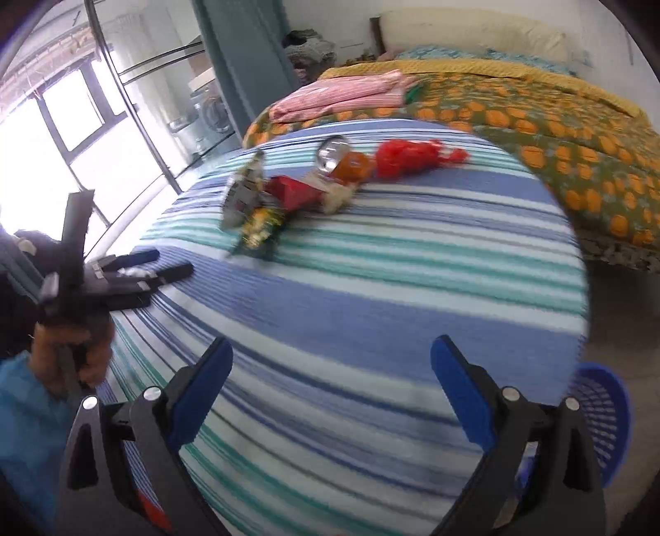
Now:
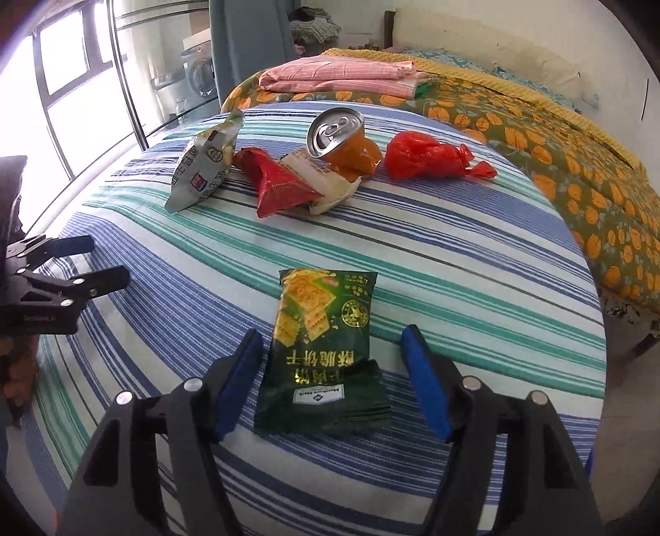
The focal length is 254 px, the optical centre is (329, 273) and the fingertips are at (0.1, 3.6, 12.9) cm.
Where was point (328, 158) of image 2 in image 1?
[331, 175]
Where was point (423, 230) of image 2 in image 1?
[408, 211]
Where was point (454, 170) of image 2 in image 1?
[429, 162]
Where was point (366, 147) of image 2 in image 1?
[357, 160]
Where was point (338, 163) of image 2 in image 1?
[340, 176]
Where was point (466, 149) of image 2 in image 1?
[439, 143]
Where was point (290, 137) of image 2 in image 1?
[305, 161]
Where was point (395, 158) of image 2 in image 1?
[381, 163]
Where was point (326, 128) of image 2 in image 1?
[327, 153]
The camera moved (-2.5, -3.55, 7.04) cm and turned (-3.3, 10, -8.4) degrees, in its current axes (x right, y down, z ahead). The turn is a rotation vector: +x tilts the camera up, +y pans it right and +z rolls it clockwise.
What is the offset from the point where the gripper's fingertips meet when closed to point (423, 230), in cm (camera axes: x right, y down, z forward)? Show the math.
In image 1: (408, 211)
Lens distortion: small
Without the rotation = (408, 211) rotated by (3.3, -10, 8.4) degrees = (371, 207)
Parallax in x = 371 − 423 = -52 px
Pixels from centre = 371 − 329 = 42 px
Depth = (focal length × move right − pixels from centre × move ahead) ÷ parallax = (254 × (-2.5) − 42 × 7.04) ÷ (-52) = (-635 − 295.68) ÷ (-52) = -930.68 ÷ (-52) = 17.9 cm
Right of the camera ≈ 7.0 cm
Down from the camera ≈ -3.2 cm
From the fingertips = (right, down, depth) − fingertips = (7.0, -3.2, 17.9) − (0.1, 3.6, 12.9) = (6.9, -6.8, 5.0) cm
Would closing now pinch that exact spot? no
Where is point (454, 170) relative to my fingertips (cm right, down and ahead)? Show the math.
In image 1: (429, 162)
Lens distortion: significant, but it mostly cancels in the depth
Without the rotation = (429, 162) rotated by (3.3, -10, 8.4) degrees = (398, 163)
Parallax in x = 398 − 454 = -56 px
Pixels from centre = 398 − 329 = 69 px
Depth = (focal length × move right − pixels from centre × move ahead) ÷ parallax = (254 × (-2.5) − 69 × 7.04) ÷ (-56) = (-635 − 485.76) ÷ (-56) = -1120.76 ÷ (-56) = 20.0 cm
Right of the camera ≈ 11.5 cm
Down from the camera ≈ -9.4 cm
From the fingertips = (right, down, depth) − fingertips = (11.5, -9.4, 20.0) − (0.1, 3.6, 12.9) = (11.4, -13.0, 7.1) cm
Would closing now pinch that exact spot? no
